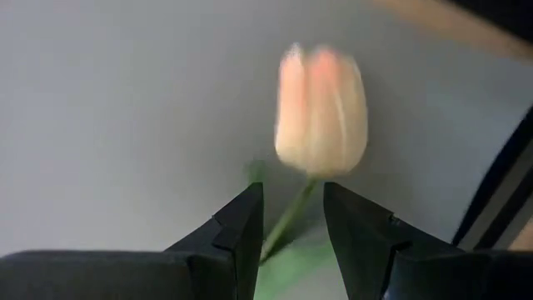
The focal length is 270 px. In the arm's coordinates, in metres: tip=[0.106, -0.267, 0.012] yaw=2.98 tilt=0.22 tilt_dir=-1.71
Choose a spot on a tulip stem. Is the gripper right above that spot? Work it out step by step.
Tulip stem: at (289, 217)
Where the gripper would land: (290, 189)
Gap right in the picture ≈ -0.001 m
Gap up in the picture ≈ -0.013 m
Picture right, in the arm's axes = (cos(yaw), sin(yaw)) = (cos(2.98), sin(2.98)) = (-0.987, 0.161)
Picture up, in the arm's axes = (-sin(yaw), cos(yaw)) = (-0.161, -0.987)
Move = gap right · picture right + gap up · picture up = -0.001 · (-0.987, 0.161) + (-0.013) · (-0.161, -0.987) = (0.003, 0.013) m
New position = tip + move = (0.106, -0.267) + (0.003, 0.013) = (0.109, -0.254) m
Length of the move = √(0.003² + 0.013²) = 0.013 m
Lined up (within 0.02 m)? 0.013 < 0.02, so yes
